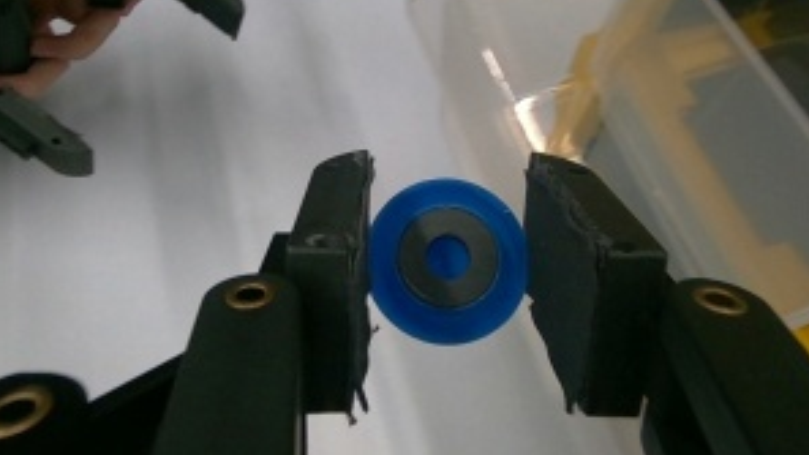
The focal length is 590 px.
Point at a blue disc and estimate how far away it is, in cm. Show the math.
Location: (448, 238)
Opposite edges: (448, 181), (448, 344)
Apparent size = 344 − 181 = 163 px
Physical size ≈ 2.3 cm
Distance from the camera = focal length × physical size ÷ apparent size = 590 × 2.3 ÷ 163 = 8.3 cm
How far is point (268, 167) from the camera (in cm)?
35.7
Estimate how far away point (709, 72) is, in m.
0.177
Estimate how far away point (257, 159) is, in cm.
36.0
